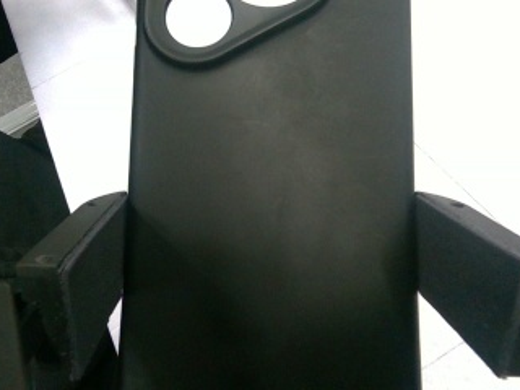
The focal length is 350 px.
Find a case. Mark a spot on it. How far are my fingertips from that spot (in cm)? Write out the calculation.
Where the fingertips would meet: at (262, 215), depth ≈ 11.2 cm
Case: at (268, 202), depth ≈ 8.2 cm
Ahead = object depth − fingertip depth = 8.2 − 11.2 = -3.0 cm
Right of the fingertips ≈ -0.1 cm
Down from the fingertips ≈ -0.5 cm
Total distance = √(ahead² + right² + down²) = √((-3.0)² + (-0.1)² + (-0.5)²) = 3.0 cm
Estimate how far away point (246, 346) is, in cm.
8.0
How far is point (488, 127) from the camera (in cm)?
20.3
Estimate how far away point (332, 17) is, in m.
0.087
